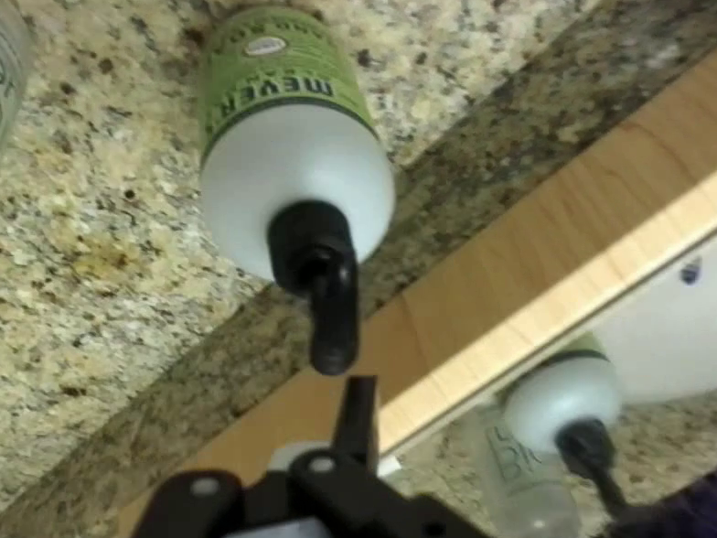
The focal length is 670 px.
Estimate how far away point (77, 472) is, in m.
0.444
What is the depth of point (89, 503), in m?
0.415
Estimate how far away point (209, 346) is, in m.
0.408
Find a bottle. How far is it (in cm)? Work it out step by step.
Pixel: (295, 166)
Endpoints: (201, 192), (393, 189)
Apparent size = sqrt((393 - 201)**2 + (192 - 189)**2) = 192 px
Real size ~ 6.6 cm
Depth = focal length * real size / apparent size = 670 * 6.6 / 192 = 23.0 cm
